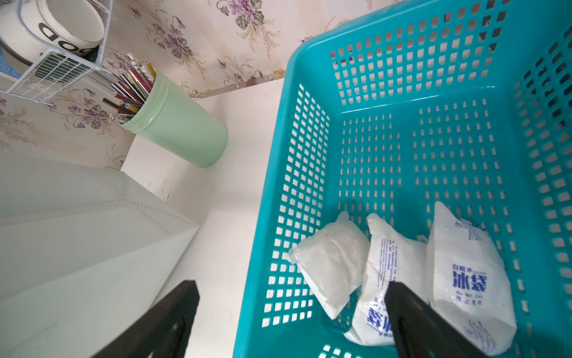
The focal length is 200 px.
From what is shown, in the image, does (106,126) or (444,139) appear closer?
(444,139)

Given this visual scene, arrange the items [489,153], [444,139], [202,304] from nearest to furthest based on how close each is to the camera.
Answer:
[489,153] < [444,139] < [202,304]

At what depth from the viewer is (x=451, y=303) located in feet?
0.523

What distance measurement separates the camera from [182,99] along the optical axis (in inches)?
13.53

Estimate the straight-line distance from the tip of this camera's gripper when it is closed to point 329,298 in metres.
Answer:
0.100

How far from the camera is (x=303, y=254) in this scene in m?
0.193

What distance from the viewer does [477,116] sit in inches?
9.10

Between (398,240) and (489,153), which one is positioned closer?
(398,240)

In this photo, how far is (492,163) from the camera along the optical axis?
20.9 centimetres

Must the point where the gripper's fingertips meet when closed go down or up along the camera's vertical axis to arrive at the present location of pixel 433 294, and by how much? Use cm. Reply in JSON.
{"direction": "down", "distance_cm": 4.0}

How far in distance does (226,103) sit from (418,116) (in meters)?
0.391

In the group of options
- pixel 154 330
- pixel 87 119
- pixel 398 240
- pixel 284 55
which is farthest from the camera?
pixel 87 119

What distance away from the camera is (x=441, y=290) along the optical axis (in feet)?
0.536

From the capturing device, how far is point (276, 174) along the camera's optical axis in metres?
0.210

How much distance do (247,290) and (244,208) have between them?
17.9 cm

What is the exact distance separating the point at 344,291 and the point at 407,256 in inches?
2.50

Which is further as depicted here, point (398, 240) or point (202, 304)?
point (202, 304)

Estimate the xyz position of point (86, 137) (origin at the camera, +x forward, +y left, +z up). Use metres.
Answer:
(0.589, 0.594, 0.112)

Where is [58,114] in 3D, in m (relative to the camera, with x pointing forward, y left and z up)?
(0.543, 0.622, 0.160)

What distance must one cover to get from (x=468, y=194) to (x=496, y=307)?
0.100 meters

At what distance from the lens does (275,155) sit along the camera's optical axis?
21.6cm

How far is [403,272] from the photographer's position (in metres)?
0.173

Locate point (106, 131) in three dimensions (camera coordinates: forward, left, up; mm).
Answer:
(628, 572, 136)

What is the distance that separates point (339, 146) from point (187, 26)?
1.312 ft

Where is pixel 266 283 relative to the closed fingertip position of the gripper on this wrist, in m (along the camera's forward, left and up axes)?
(0.086, 0.020, -0.038)

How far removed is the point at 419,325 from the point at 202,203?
392 mm

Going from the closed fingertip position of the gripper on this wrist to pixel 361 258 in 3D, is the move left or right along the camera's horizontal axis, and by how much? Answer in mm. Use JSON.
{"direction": "right", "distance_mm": 71}
